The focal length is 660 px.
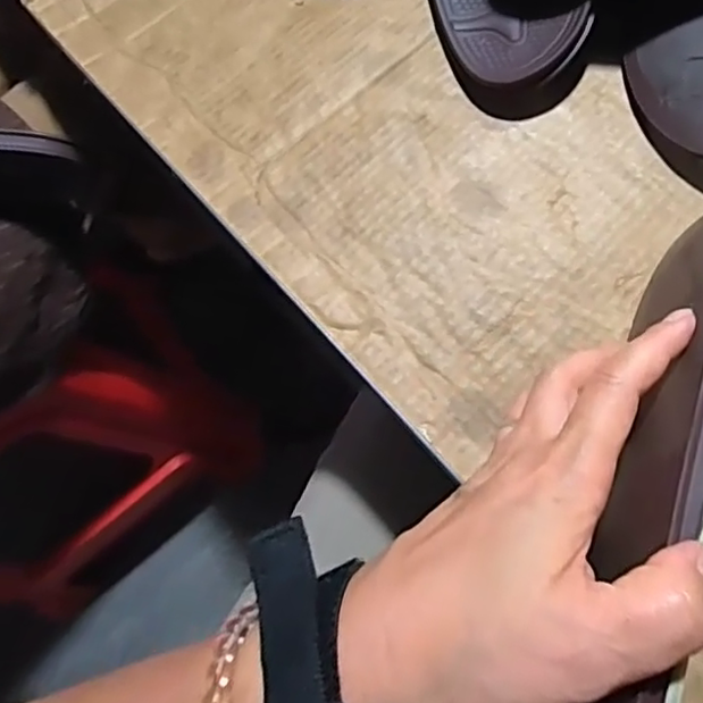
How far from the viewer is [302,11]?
1.329 feet

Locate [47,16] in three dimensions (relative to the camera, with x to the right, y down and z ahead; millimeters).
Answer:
(-202, -226, 425)

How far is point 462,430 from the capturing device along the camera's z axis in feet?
1.08

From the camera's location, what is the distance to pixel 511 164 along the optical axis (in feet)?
1.16

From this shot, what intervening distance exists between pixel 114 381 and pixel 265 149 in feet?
1.52

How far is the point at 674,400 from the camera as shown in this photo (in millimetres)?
250

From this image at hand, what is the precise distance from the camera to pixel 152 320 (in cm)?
107.9

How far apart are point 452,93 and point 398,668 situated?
29.5 centimetres

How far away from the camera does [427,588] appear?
0.22m

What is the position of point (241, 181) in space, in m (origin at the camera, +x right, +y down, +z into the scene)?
(-0.063, -0.102, 0.382)

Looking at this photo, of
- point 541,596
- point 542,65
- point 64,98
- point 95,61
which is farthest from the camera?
point 64,98

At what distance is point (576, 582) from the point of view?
8.05 inches

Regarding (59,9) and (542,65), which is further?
(59,9)

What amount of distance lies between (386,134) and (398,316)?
112mm

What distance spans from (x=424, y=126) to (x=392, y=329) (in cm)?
12.5

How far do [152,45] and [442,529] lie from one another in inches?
14.01

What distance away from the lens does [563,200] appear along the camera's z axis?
13.52 inches

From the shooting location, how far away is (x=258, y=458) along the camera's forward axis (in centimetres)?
126.6

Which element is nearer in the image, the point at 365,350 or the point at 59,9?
the point at 365,350

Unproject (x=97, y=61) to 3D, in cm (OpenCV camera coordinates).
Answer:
(-16.5, -19.1, 41.9)

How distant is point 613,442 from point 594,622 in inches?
2.31

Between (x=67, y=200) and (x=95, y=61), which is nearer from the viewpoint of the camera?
(x=95, y=61)

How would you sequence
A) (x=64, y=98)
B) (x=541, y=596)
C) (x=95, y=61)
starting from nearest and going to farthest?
(x=541, y=596)
(x=95, y=61)
(x=64, y=98)
